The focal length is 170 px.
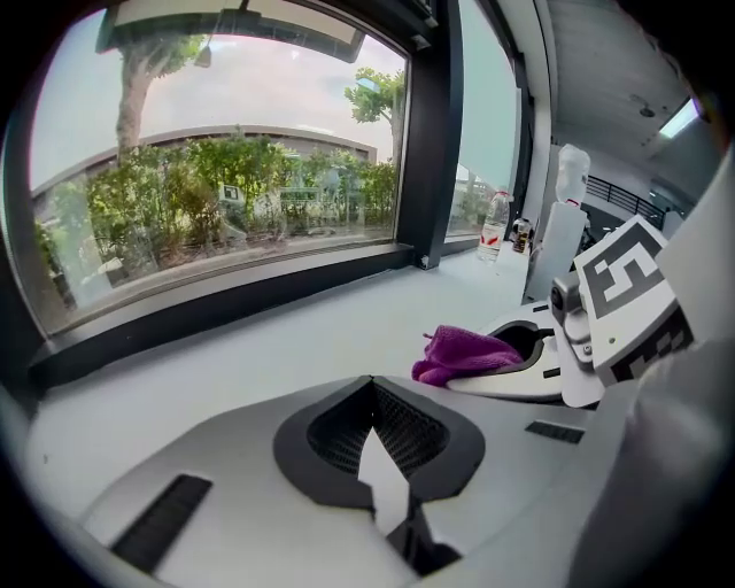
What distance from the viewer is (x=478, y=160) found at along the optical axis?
2.278 feet

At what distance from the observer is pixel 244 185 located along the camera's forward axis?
0.759 ft

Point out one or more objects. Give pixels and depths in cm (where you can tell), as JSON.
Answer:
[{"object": "cloth", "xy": [466, 351], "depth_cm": 12.9}, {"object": "white spray bottle", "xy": [565, 213]}, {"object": "water bottle", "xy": [494, 224]}, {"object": "black upright mullion", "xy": [432, 128]}]

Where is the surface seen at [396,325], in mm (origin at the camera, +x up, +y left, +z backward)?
(-50, -42, -256)

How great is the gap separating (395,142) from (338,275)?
0.39 meters

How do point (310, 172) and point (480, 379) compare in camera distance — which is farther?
point (310, 172)

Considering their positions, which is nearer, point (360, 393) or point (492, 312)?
point (360, 393)

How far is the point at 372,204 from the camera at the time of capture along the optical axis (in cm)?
42.0

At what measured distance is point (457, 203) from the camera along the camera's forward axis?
70.6 centimetres

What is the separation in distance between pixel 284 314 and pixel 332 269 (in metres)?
0.12

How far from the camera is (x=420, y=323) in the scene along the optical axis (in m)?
0.27

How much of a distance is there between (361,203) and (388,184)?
0.346 ft

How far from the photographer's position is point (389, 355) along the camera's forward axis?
0.680ft

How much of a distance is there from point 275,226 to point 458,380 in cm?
36.6

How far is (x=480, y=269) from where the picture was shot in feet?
1.75

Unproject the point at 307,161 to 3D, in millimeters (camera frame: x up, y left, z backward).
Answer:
(256, 120, -280)

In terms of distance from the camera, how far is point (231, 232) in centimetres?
24.9

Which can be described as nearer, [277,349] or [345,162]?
[277,349]
